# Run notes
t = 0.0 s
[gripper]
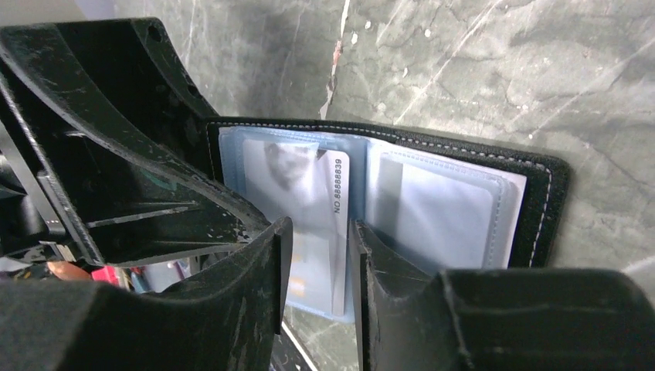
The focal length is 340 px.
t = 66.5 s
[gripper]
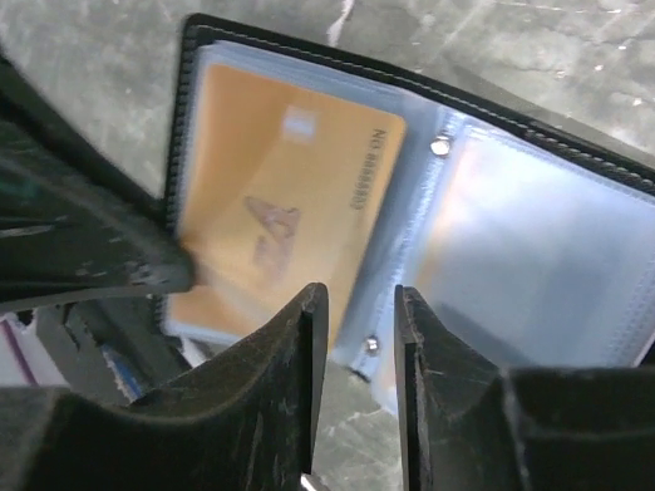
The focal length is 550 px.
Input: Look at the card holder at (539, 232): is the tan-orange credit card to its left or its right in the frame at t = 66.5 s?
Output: left
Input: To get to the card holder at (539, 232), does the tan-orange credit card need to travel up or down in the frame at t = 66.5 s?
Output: down
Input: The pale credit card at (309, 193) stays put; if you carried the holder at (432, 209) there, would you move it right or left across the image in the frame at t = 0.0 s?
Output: left
